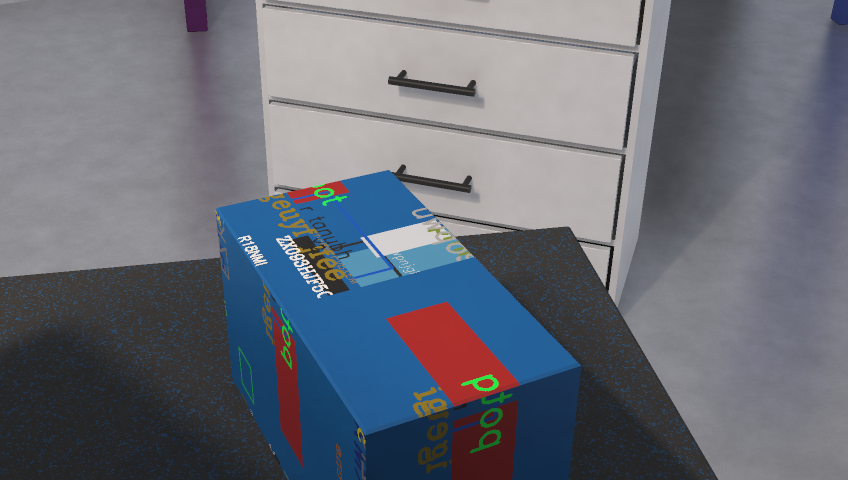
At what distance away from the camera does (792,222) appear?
1836 mm

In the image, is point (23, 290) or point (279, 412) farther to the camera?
point (23, 290)

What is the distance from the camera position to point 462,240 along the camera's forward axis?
51.1cm

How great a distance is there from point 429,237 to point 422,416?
89 millimetres

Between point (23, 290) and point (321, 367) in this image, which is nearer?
point (321, 367)

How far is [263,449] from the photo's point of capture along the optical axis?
390 millimetres

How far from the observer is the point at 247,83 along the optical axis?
7.499 feet

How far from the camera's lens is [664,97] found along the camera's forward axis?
225.7 cm

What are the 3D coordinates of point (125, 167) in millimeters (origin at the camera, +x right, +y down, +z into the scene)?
(-538, -131, 1965)

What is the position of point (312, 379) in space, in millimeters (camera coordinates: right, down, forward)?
(-32, 41, 318)

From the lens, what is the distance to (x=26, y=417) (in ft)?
1.320

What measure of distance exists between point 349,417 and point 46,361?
18.8cm

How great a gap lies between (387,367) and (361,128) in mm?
1223

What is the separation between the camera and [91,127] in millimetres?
2100

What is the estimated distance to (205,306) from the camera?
0.463m

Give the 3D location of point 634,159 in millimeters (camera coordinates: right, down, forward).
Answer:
(278, -106, 1443)

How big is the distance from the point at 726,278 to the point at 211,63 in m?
1.237

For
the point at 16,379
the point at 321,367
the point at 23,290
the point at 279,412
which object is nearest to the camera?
the point at 321,367

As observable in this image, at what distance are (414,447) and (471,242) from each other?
223 mm

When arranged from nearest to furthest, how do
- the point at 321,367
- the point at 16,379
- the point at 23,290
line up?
the point at 321,367 < the point at 16,379 < the point at 23,290

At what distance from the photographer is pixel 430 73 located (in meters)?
1.437

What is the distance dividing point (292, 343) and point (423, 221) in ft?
0.234

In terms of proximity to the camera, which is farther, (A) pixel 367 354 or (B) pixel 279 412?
(B) pixel 279 412
